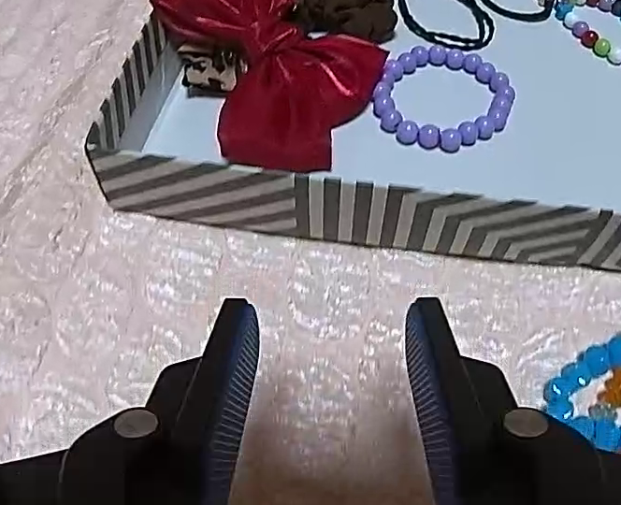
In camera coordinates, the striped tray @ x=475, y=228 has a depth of 19.0 cm.
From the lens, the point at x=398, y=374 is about 18.5 cm away.
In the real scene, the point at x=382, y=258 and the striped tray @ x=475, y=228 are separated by 3.7 cm, point to point.
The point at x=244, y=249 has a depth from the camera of 21.2 cm.
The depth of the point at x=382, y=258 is 21.0 cm.
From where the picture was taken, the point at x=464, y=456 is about 7.6 cm away.
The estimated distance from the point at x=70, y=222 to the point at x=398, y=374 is 13.9 cm.
